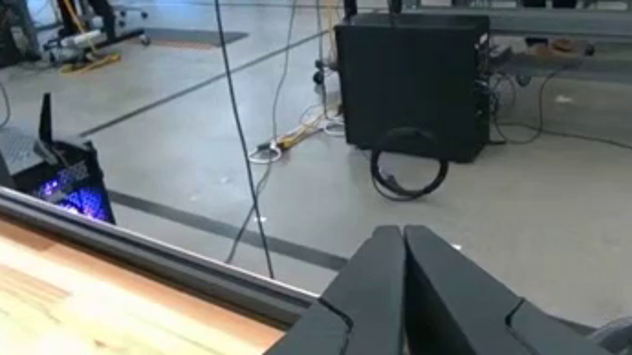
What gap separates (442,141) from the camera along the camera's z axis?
2.41 meters

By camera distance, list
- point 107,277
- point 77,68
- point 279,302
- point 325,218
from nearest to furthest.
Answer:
point 279,302 → point 107,277 → point 325,218 → point 77,68

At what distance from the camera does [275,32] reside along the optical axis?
4640mm

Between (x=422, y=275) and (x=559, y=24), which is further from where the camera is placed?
(x=559, y=24)

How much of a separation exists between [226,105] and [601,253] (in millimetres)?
2110

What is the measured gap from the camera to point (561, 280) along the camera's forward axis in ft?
5.83

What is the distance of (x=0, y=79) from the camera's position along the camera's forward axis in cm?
409.4

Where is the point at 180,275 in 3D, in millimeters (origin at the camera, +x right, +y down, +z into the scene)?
(-101, 73, 457)

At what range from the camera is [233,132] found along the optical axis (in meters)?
2.94

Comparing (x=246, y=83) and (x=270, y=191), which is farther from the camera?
(x=246, y=83)

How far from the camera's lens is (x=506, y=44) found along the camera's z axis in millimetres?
2692

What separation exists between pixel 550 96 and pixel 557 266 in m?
1.36

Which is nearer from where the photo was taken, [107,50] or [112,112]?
[112,112]

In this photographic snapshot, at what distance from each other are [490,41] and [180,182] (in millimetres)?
1455

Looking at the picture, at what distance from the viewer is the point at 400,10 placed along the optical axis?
271.9cm

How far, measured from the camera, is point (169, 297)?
1.457 feet

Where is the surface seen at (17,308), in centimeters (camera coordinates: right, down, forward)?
(-21.8, 9.6, 45.4)

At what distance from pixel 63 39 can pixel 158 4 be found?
108.4 centimetres

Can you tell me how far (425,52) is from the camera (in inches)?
89.31

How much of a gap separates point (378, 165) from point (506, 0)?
1.04 metres

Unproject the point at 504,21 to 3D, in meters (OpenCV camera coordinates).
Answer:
(0.805, -0.667, 2.446)

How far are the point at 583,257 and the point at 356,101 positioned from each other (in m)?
1.10

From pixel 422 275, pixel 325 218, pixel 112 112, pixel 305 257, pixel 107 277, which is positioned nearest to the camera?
pixel 422 275
